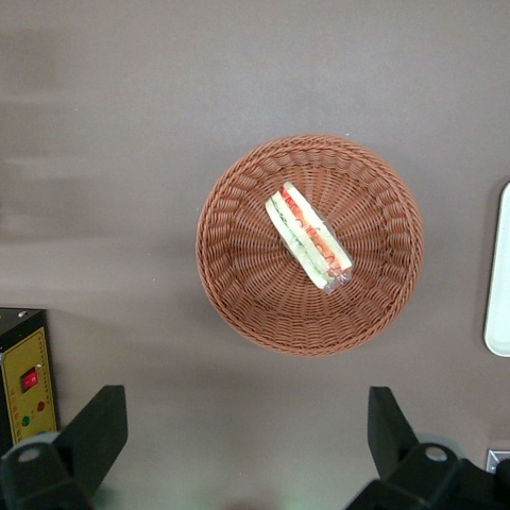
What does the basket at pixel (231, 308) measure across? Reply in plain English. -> 29.2 centimetres
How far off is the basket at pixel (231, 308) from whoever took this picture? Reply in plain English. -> The camera is 56.8 centimetres from the basket at pixel (231, 308).
